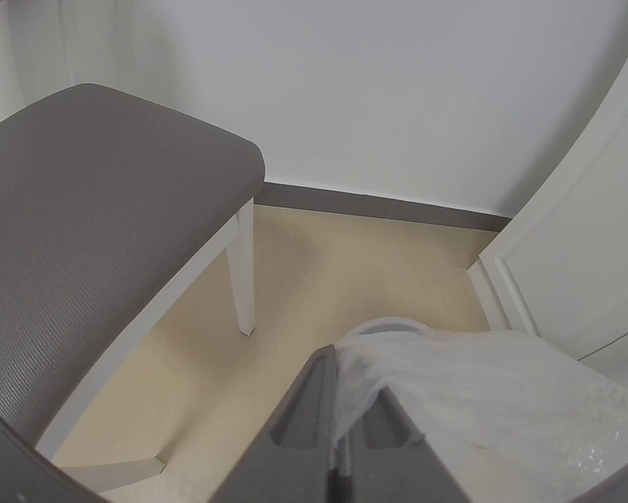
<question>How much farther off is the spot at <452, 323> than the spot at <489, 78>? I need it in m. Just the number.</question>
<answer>0.198</answer>
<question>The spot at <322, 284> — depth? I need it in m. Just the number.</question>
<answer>0.656</answer>
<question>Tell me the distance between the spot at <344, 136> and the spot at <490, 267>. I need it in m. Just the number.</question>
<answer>0.573</answer>
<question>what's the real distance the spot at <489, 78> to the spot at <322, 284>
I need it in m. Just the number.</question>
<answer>0.686</answer>
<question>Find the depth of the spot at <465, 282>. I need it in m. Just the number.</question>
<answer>0.744</answer>
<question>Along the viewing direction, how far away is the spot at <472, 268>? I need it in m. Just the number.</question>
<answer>0.751</answer>
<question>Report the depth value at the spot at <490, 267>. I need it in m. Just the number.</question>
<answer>0.655</answer>
